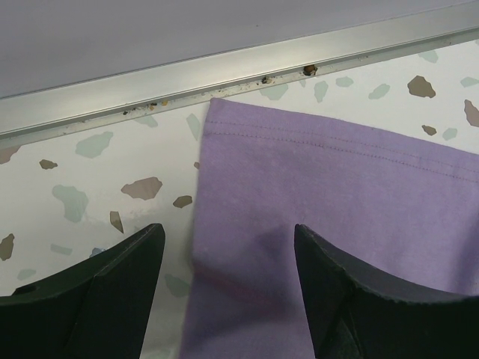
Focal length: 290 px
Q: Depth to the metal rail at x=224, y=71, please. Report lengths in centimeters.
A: roughly 17.9 cm
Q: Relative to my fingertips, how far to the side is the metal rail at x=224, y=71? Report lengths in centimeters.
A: 0.3 cm to the left
